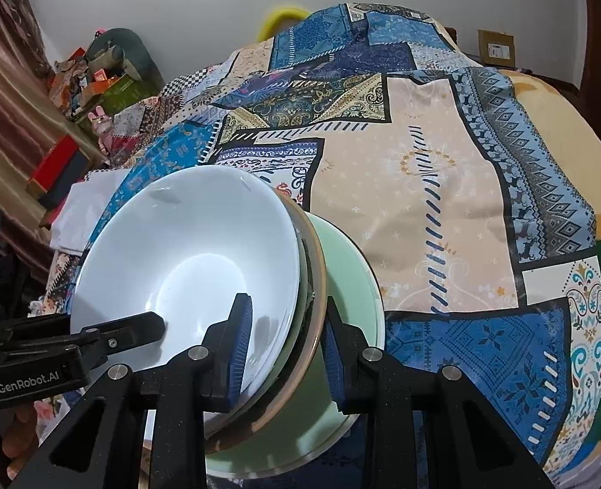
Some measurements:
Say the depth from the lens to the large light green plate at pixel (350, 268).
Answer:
The camera sees the large light green plate at pixel (350, 268) at a depth of 6 in.
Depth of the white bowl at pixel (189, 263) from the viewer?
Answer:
The scene depth at the white bowl at pixel (189, 263) is 7 in.
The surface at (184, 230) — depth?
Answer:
The surface at (184, 230) sits 6 in from the camera.
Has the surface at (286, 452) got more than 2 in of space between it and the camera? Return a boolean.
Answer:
True
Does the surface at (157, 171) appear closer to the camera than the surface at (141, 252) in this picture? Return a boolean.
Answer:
False
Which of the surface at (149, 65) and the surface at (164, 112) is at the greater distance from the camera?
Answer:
Comparing the surface at (149, 65) with the surface at (164, 112), the object at greater depth is the surface at (149, 65).
